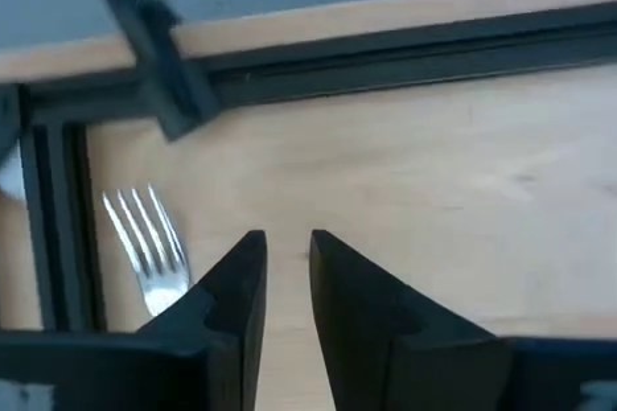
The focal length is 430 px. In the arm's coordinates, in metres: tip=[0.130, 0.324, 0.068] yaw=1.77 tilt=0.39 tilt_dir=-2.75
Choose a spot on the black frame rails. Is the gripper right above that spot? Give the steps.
Black frame rails: at (58, 239)
Spot straight below the gripper: (283, 227)
Offset right in the picture ≈ -0.093 m
Offset up in the picture ≈ -0.005 m
Picture right, in the arm's axes = (cos(yaw), sin(yaw)) = (cos(1.77), sin(1.77)) = (-0.198, 0.980)
Picture up, in the arm's axes = (-sin(yaw), cos(yaw)) = (-0.980, -0.198)
Move = offset right × picture right + offset up × picture up = -0.093 × (-0.198, 0.980) + (-0.005) × (-0.980, -0.198) = (0.023, -0.090) m
New position = tip + move = (0.130, 0.324) + (0.023, -0.090) = (0.153, 0.234) m
Distance to move = √(0.023² + (-0.090)²) = 0.093 m
Lined up (within 0.02 m)? 0.093 ≥ 0.02, so no
